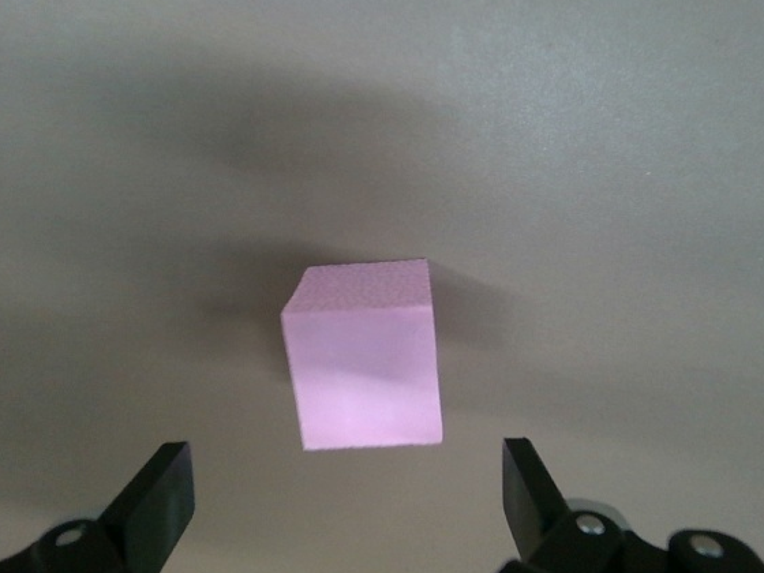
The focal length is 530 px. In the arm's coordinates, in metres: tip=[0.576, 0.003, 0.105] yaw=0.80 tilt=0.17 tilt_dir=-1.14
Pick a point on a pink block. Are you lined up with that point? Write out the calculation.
Pink block: pixel (358, 319)
Spot straight below the gripper: (363, 369)
Error right in the image ≈ -0.001 m
Error up in the image ≈ 0.021 m
Image right, in the arm's axes = (cos(yaw), sin(yaw)) = (cos(0.80), sin(0.80)) = (0.697, 0.717)
Image up, in the arm's axes = (-sin(yaw), cos(yaw)) = (-0.717, 0.697)
Move = error right × image right + error up × image up = -0.001 × (0.697, 0.717) + 0.021 × (-0.717, 0.697) = (-0.016, 0.014) m
Target = tip + move = (0.576, 0.003) + (-0.016, 0.014) = (0.560, 0.017) m
Distance to move = √((-0.016)² + 0.014²) = 0.021 m
Lined up (within 0.02 m)? 0.021 ≥ 0.02, so no
